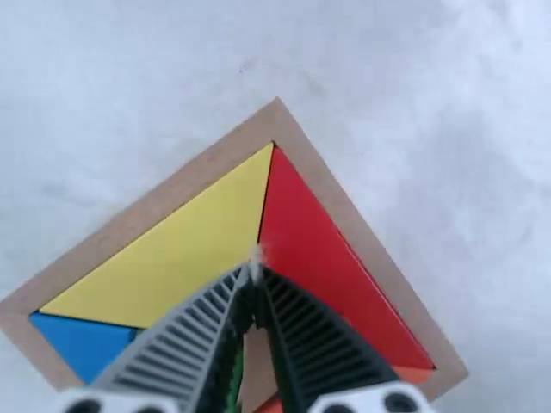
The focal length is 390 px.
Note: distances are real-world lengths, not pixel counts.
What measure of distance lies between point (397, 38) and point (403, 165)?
0.144 feet

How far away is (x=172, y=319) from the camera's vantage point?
9.6 cm

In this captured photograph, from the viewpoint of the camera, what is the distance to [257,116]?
0.426 feet

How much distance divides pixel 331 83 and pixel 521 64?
6.7 centimetres

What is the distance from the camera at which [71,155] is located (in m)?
0.137

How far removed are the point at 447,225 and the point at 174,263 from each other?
0.098 meters

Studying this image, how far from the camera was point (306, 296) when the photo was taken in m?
0.107

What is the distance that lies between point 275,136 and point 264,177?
0.047ft

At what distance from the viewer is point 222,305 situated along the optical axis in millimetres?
105

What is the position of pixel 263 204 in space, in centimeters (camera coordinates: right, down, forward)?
(-0.4, -0.1, 13.1)

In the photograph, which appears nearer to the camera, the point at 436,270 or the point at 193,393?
the point at 193,393

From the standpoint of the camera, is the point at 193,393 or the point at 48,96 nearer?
the point at 193,393

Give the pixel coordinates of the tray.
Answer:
(320,184)

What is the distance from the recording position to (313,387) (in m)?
0.082

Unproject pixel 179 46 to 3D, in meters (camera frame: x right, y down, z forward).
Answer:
(-0.033, -0.055, 0.134)

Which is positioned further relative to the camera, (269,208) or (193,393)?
(269,208)

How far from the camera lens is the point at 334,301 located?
13.6cm

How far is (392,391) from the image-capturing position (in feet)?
0.249
